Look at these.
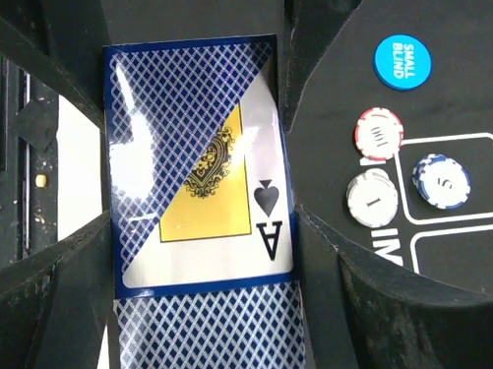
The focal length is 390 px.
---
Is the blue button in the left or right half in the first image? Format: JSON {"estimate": "right"}
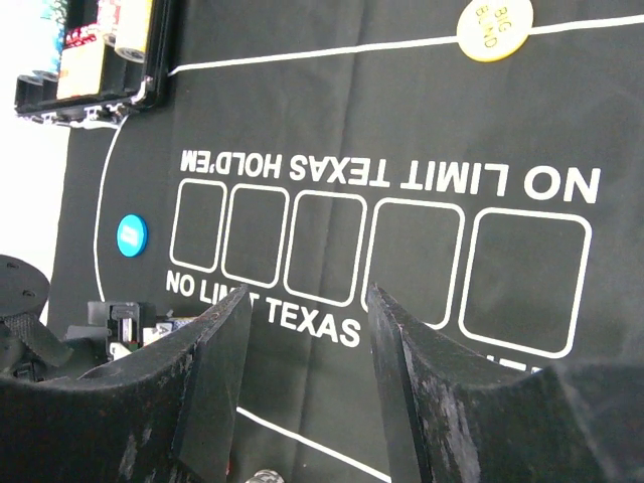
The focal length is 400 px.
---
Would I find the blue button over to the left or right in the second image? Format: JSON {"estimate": "left"}
